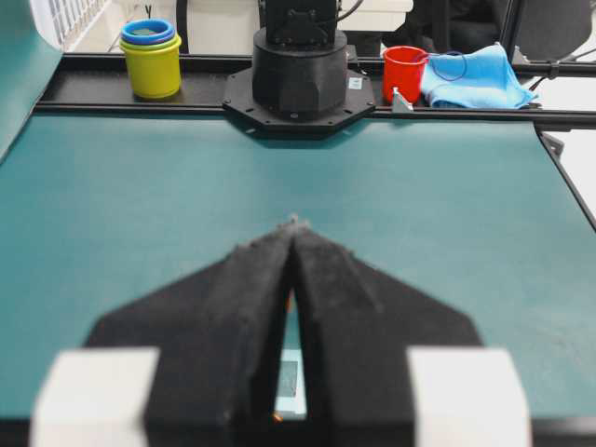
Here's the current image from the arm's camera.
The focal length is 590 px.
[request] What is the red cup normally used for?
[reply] It is normally used for holding drinks.
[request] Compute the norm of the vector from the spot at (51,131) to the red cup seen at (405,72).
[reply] Around 14.2 inches
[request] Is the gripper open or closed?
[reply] It looks closed or nearly closed, with its fingertips close together.
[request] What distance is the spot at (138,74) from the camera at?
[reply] Around 24.7 inches
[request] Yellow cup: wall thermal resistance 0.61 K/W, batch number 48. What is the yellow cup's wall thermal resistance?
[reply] 0.61 K/W
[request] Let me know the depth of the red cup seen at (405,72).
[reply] Around 24.2 inches
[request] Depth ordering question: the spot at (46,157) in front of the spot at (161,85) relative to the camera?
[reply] Yes
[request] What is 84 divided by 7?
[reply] 12
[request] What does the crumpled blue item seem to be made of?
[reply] Soft fabric
